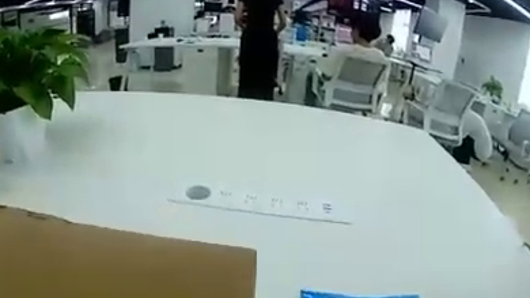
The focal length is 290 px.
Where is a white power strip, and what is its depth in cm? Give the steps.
Location: (196, 195)
Opposite edges: (178, 193), (344, 213)
Apparent span = sqrt((344 - 178)^2 + (213 - 193)^2) = 167 px
True span ≈ 27.2 cm
Depth = focal length * true span / apparent span = 290 * 27.2 / 167 = 47.2 cm
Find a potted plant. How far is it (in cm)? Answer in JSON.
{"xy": [12, 75], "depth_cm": 40.2}
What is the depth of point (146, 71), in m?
4.31
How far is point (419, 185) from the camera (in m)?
0.53
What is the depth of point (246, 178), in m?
0.51
